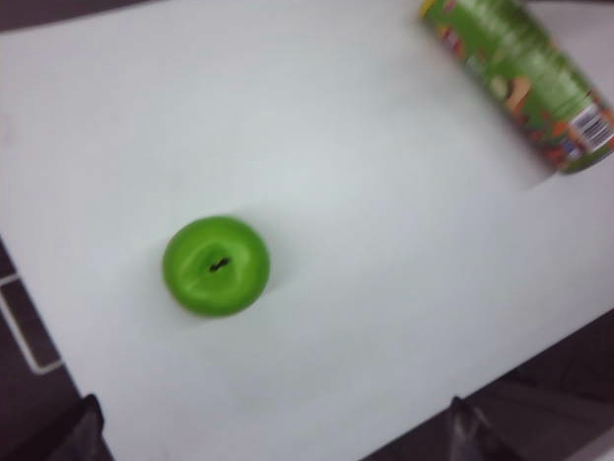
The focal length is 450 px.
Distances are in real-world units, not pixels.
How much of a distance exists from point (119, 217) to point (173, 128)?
0.090 m

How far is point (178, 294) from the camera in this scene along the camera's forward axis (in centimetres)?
32.5

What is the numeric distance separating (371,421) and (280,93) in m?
0.305

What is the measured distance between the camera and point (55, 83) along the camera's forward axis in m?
0.386

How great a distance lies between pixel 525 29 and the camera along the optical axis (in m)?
0.375

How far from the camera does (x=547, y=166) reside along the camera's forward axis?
443mm

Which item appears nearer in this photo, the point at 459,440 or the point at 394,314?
the point at 459,440

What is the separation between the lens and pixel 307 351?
392 mm

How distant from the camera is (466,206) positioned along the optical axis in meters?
0.426

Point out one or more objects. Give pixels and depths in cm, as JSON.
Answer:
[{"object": "can", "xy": [524, 76], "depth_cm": 38.4}, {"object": "apple", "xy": [216, 267], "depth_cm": 33.0}]

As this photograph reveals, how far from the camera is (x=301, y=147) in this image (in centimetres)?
41.0

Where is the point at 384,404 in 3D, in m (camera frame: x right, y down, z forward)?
(0.069, 0.154, 0.397)

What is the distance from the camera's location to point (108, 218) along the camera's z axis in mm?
380

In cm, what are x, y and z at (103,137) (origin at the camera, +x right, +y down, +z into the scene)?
(-17.3, -7.9, 38.7)

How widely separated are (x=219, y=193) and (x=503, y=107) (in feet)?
0.948

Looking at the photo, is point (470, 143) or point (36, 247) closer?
point (36, 247)

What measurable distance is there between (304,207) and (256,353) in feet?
0.441

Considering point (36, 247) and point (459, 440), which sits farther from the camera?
point (36, 247)
